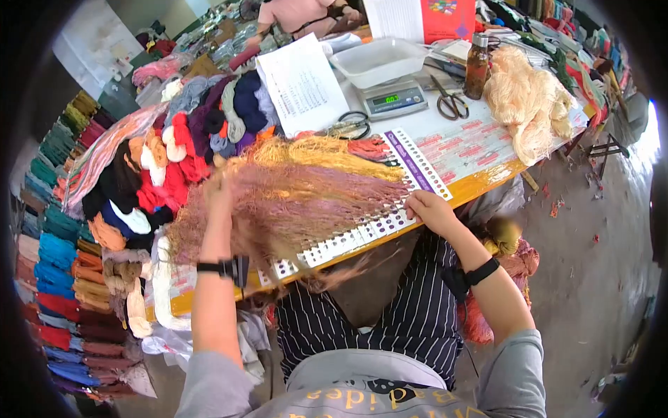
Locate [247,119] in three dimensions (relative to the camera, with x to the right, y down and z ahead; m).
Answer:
(-0.239, -0.248, 0.528)

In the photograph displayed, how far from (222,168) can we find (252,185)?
11.7cm

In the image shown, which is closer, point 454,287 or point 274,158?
point 454,287

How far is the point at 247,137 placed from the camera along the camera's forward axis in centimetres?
54.8

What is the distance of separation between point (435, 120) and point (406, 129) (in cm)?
10.1

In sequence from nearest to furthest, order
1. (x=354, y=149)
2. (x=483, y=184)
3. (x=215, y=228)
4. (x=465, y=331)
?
1. (x=215, y=228)
2. (x=483, y=184)
3. (x=354, y=149)
4. (x=465, y=331)

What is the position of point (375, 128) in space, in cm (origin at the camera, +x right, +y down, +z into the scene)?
(11.5, -22.8, 57.5)

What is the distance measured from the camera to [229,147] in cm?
53.5

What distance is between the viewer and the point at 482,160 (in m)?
0.448

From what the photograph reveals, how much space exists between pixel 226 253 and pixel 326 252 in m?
0.208

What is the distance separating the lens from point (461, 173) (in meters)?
0.449

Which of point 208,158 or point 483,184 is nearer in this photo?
point 483,184

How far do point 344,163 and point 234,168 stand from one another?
1.011ft

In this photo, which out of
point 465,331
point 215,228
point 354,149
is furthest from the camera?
point 465,331

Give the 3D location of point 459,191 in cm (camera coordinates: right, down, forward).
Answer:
(28.4, -4.1, 43.3)

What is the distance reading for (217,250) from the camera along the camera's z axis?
1.080ft

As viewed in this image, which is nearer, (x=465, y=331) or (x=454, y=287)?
(x=454, y=287)

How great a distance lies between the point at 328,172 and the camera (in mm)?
518

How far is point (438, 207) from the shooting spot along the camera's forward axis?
357 millimetres

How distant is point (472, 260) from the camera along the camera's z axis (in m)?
0.304

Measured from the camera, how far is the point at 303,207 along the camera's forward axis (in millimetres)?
499

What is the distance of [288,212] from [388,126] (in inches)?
14.15

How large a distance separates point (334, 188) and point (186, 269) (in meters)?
0.554
